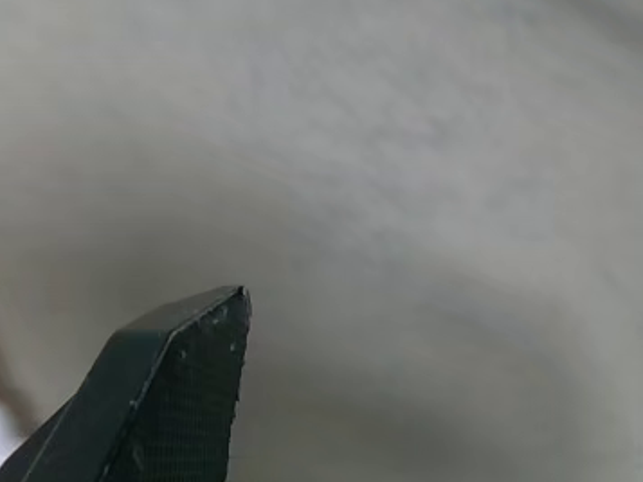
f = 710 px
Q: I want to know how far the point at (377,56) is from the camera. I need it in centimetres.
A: 20.7 centimetres.
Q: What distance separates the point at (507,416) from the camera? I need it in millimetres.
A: 146 millimetres.
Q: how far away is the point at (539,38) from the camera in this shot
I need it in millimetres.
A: 220 millimetres.
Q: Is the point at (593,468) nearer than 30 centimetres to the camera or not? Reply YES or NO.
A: YES.
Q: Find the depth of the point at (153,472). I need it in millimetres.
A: 69 millimetres.
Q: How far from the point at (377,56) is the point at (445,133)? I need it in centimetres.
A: 3.3 centimetres.
